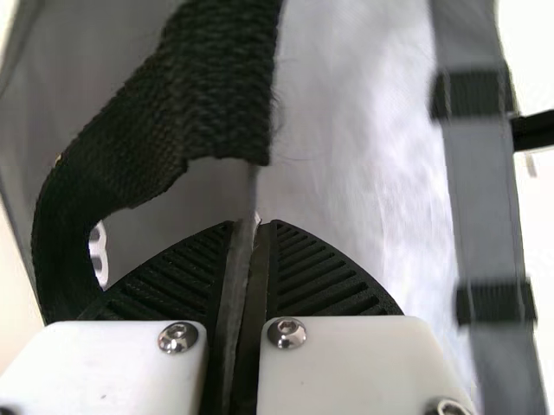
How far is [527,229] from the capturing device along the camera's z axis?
37.7cm

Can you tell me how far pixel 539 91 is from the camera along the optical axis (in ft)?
1.022

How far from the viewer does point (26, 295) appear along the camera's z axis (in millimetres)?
359

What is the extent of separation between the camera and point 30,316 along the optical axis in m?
0.359

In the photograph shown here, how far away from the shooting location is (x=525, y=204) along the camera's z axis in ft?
1.206

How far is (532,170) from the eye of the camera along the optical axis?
13.64 inches

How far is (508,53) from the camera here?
318mm

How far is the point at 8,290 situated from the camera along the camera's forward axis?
351 mm

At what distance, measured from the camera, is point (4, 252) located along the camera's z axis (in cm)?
35.2
